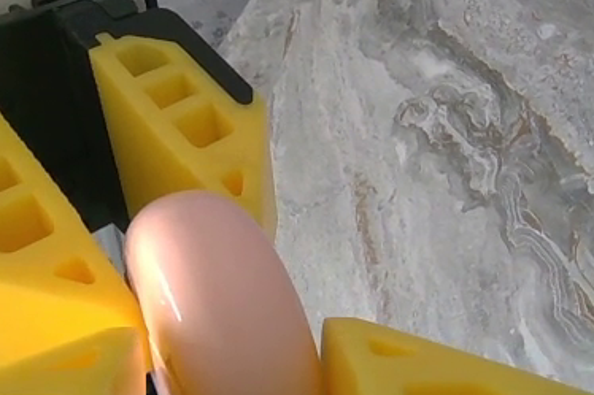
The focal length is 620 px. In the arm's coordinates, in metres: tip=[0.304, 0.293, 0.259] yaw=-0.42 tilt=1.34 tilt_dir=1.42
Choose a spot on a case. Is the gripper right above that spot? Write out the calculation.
Case: pixel (231, 352)
Spot straight below the gripper: (231, 348)
Gap right in the picture ≈ 0.009 m
Gap up in the picture ≈ -0.006 m
Picture right, in the arm's axes = (cos(yaw), sin(yaw)) = (cos(-0.42), sin(-0.42)) = (0.913, -0.408)
Picture up, in the arm's axes = (-sin(yaw), cos(yaw)) = (0.408, 0.913)
Move = gap right × picture right + gap up × picture up = 0.009 × (0.913, -0.408) + (-0.006) × (0.408, 0.913) = (0.006, -0.009) m
Goal = tip + move = (0.304, 0.293) + (0.006, -0.009) = (0.310, 0.284) m
Length of the move = √(0.006² + (-0.009)²) = 0.011 m
Lined up (within 0.02 m)? 0.011 < 0.02, so yes
